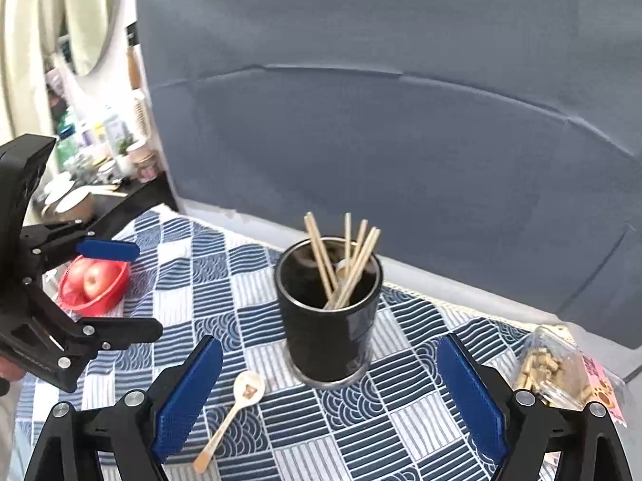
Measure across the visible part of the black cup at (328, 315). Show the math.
Actual size ≈ 9.0 cm
Opposite edges: (280, 308), (373, 323)
Size in the image = √((373 - 280)² + (323 - 308)²) = 94 px
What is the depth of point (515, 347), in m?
0.367
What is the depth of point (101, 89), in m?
0.563
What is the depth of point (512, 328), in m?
0.393
